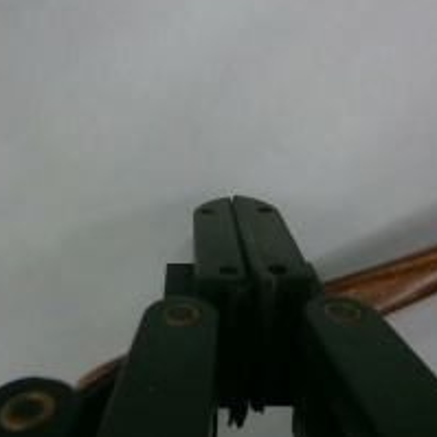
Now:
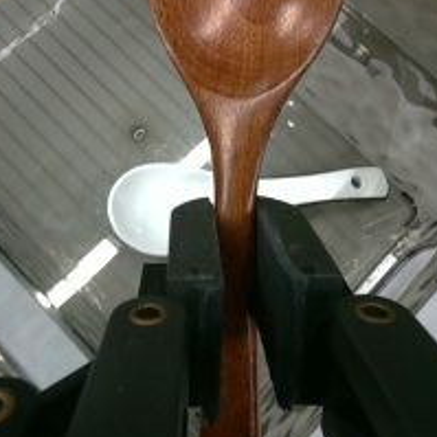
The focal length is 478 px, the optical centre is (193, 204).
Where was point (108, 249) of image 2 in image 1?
out of view
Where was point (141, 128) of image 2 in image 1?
out of view
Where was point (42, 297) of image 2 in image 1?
out of view
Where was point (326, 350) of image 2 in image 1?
on the gripper
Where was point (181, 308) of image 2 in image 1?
on the gripper
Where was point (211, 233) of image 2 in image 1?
on the gripper
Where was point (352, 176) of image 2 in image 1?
out of view
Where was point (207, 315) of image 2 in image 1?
on the gripper
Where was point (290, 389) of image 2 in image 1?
on the gripper
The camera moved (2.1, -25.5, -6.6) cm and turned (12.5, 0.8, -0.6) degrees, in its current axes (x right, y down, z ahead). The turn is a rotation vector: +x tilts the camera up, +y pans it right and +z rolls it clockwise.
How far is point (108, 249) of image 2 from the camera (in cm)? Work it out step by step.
Same point in image 1: out of view, so can't triangulate
Depth by eye: about 23.0 cm
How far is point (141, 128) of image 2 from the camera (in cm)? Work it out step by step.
Same point in image 1: out of view, so can't triangulate
Depth by eye: about 24.3 cm
